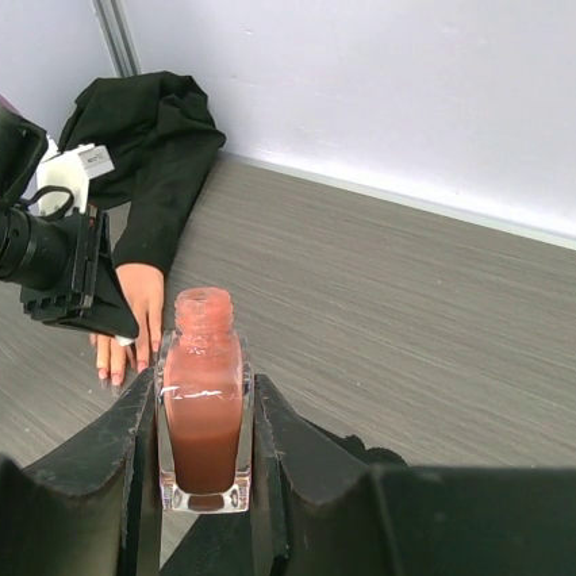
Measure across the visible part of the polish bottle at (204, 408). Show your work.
Physical size ~ 4.9 cm
Edge pixels: (204, 288), (204, 511)
Size in the image = 511 - 288 = 223 px
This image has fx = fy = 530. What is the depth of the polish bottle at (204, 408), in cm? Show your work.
Distance from the camera = focal length * physical size / size in the image = 530 * 4.9 / 223 = 11.6 cm
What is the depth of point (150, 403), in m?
0.12
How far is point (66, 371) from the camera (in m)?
0.58
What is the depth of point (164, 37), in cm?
78.2
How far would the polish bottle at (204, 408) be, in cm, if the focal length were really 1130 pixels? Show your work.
Distance from the camera = focal length * physical size / size in the image = 1130 * 4.9 / 223 = 24.8 cm
